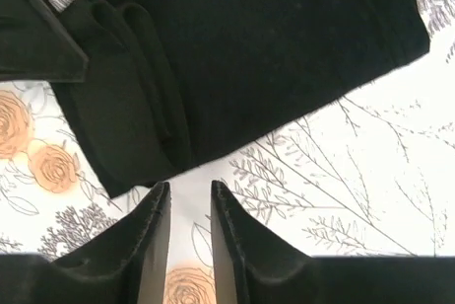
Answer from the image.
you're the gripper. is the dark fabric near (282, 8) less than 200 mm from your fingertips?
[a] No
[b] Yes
b
